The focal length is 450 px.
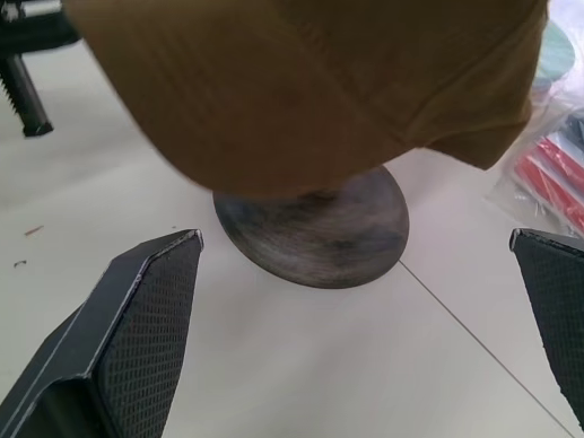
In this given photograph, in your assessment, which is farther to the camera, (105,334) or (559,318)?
(559,318)

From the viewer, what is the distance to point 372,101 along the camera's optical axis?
0.578ft

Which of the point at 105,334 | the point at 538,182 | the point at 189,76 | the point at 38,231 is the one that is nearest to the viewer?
the point at 105,334

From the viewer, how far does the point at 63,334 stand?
6.3 cm

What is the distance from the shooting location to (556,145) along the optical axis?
421 millimetres

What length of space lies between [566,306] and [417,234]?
0.930ft

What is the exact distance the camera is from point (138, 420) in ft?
0.22

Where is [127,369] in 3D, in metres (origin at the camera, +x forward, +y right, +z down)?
(0.065, -0.024, 0.022)

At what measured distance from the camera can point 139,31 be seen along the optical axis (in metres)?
0.17

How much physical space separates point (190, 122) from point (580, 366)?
0.14m

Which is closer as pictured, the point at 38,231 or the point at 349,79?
the point at 349,79

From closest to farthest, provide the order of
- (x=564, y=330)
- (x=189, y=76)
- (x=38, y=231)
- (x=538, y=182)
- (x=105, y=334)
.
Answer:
(x=105, y=334)
(x=564, y=330)
(x=189, y=76)
(x=38, y=231)
(x=538, y=182)

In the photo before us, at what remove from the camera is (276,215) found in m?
0.32

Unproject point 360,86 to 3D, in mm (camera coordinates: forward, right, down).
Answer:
(173, 27, -52)

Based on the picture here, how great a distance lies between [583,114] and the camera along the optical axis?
427mm

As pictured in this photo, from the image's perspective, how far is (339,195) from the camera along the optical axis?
0.34 m

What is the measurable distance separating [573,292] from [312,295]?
0.23 meters

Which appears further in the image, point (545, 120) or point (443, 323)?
point (545, 120)

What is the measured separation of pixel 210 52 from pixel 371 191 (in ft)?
0.73

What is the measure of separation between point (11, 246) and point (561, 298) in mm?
288

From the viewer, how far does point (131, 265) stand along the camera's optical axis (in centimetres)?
7.5

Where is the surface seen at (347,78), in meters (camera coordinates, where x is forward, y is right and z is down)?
(0.170, 0.021, -0.054)

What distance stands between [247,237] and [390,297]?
10.9cm
